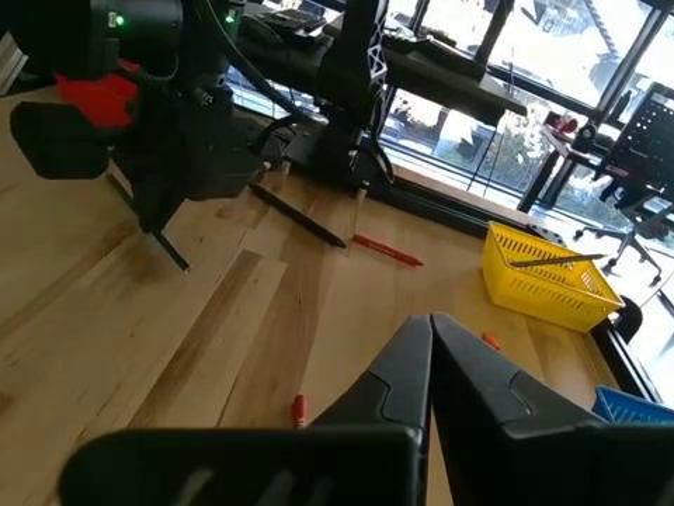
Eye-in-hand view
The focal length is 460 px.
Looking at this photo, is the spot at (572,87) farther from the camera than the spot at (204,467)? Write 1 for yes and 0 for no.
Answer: 1
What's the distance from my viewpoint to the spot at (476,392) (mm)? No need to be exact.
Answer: Its depth is about 66 mm.
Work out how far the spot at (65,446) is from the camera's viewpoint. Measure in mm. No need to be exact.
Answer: Maybe 247 mm.
